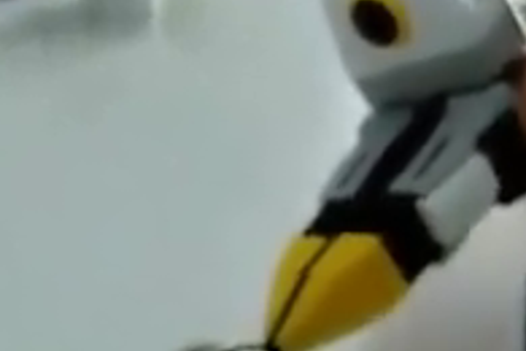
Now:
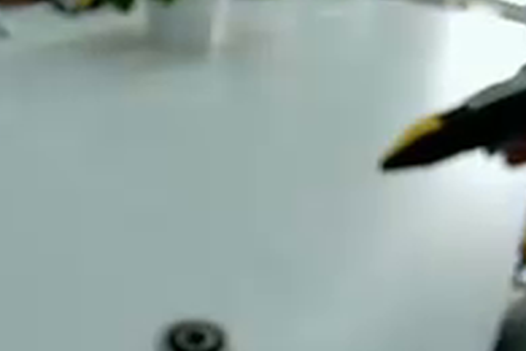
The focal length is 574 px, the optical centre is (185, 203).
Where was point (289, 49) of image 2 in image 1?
[235, 10]
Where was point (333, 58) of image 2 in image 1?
[282, 14]
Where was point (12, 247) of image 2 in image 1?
out of view
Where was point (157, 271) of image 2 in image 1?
[143, 283]
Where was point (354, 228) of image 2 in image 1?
hidden
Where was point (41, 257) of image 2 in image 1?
[6, 283]
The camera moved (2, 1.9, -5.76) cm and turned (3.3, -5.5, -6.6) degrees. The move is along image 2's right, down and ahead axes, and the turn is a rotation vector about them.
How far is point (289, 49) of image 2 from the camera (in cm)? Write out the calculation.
Same point in image 1: (235, 10)
Lens distortion: too large to triangulate
Depth: about 98.6 cm
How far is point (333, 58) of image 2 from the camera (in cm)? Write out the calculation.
Same point in image 1: (282, 14)
Lens distortion: too large to triangulate
Depth: about 95.1 cm
